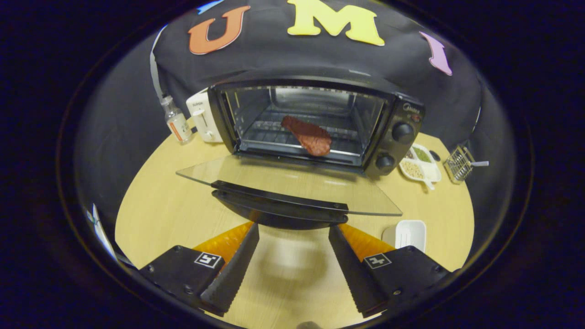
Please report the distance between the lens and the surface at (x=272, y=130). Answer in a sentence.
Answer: The range from the camera to the surface at (x=272, y=130) is 32.3 cm.
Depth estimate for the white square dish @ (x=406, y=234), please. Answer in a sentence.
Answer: The camera sees the white square dish @ (x=406, y=234) at a depth of 17.6 cm.
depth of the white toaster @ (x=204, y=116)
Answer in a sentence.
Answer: Relative to the camera, the white toaster @ (x=204, y=116) sits at a depth of 28.9 cm.
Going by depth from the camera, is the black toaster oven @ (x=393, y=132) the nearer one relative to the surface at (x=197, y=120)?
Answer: Yep.
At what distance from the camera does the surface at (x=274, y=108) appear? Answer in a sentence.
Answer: The surface at (x=274, y=108) is at a depth of 40.2 cm.
